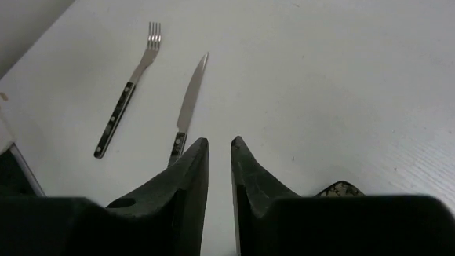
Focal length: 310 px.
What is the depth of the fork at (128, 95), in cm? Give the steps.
Physical size ≈ 21.5 cm
Endpoints: (103, 155), (159, 24)
Size in the image = √((159 - 103)² + (155 - 24)²) = 142 px
Distance = focal length · physical size / size in the image = 310 · 21.5 / 142 = 46.9 cm
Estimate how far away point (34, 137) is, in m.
0.48
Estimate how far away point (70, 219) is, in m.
0.03
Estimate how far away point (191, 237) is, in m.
0.09
